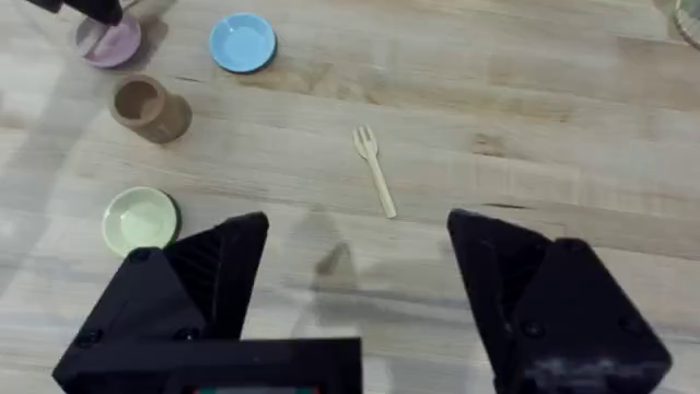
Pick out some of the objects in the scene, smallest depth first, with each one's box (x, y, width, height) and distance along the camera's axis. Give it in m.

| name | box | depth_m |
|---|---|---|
| light green bowl | [103, 187, 75, 70] | 0.444 |
| brown wooden cup | [109, 74, 82, 69] | 0.446 |
| wooden fork | [353, 126, 44, 93] | 0.468 |
| purple bowl | [74, 13, 67, 55] | 0.483 |
| blue bowl | [210, 13, 67, 60] | 0.491 |

